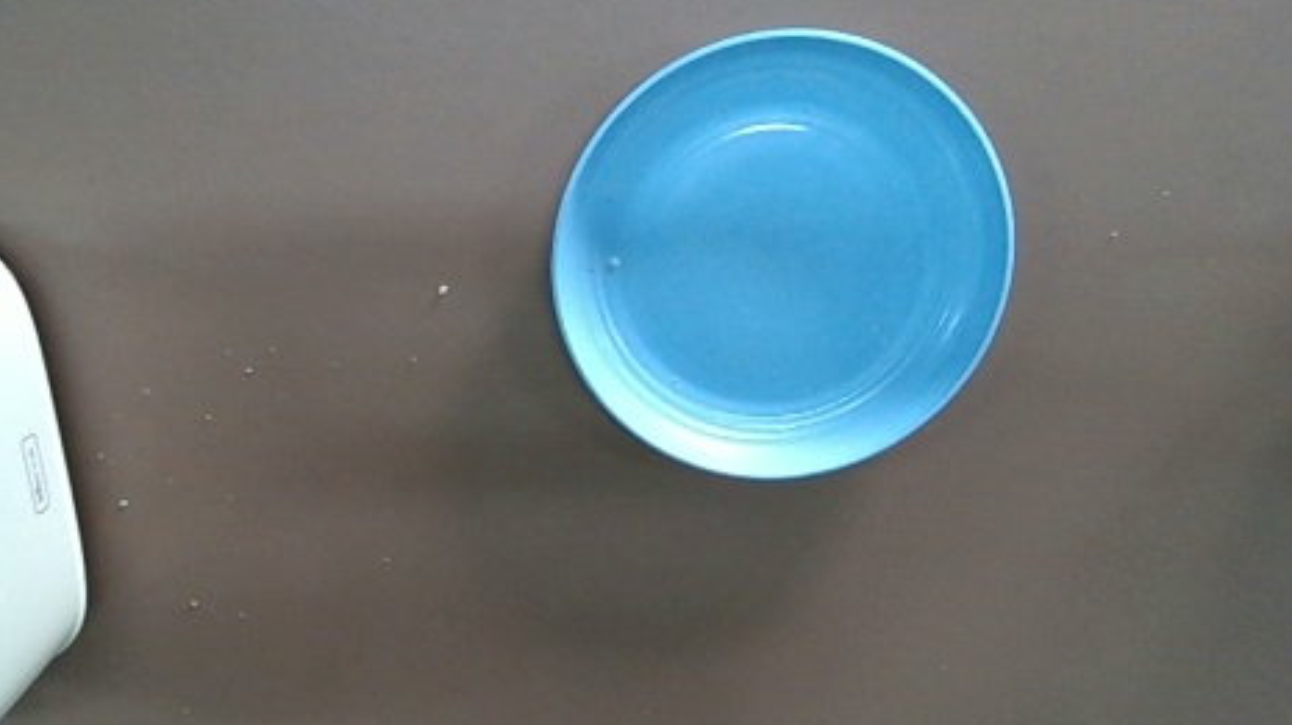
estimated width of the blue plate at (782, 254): 19.7 cm
